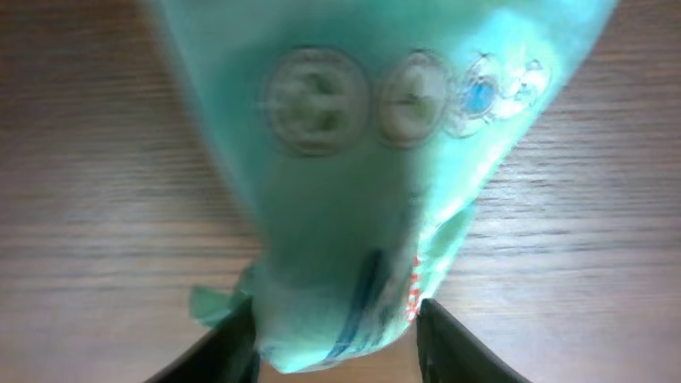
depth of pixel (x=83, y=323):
0.157m.
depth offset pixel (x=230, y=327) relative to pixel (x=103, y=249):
-0.055m.
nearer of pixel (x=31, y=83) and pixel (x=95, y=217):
Pixel (x=31, y=83).
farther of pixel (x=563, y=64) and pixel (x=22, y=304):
Pixel (x=22, y=304).
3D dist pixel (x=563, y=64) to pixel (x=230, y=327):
0.101m.
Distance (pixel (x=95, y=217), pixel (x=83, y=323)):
0.071m.
